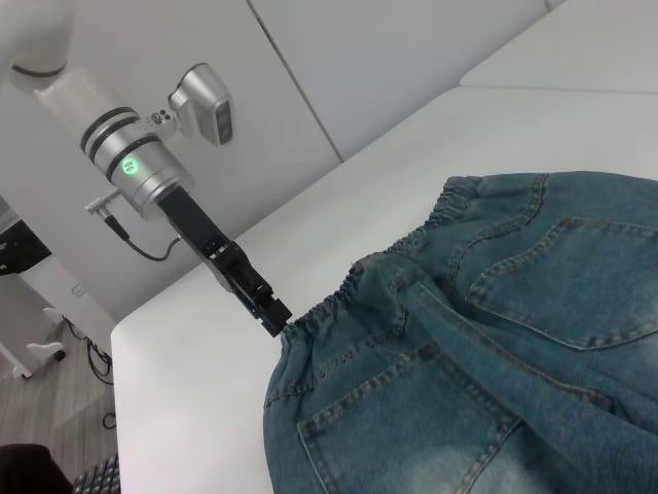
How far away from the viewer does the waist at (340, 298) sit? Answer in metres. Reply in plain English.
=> In this image, the depth of the waist at (340, 298) is roughly 0.542 metres.
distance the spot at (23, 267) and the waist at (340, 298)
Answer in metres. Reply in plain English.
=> Between the spot at (23, 267) and the waist at (340, 298), the distance is 1.446 metres.
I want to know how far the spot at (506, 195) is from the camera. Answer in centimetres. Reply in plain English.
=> The spot at (506, 195) appears at a camera distance of 51.4 centimetres.
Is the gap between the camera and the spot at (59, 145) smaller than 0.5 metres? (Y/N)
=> N
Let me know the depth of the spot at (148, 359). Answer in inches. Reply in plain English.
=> Seen from the camera, the spot at (148, 359) lies at a depth of 26.9 inches.
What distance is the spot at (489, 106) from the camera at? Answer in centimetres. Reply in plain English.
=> Relative to the camera, the spot at (489, 106) sits at a depth of 76.4 centimetres.
